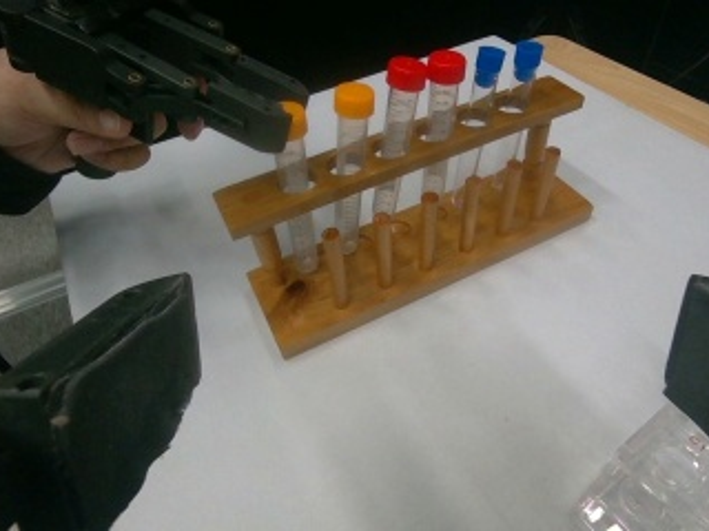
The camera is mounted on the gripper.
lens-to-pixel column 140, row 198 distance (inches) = 16.2
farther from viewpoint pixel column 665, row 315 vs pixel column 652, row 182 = pixel column 652, row 182
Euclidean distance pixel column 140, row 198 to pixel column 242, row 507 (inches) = 10.9
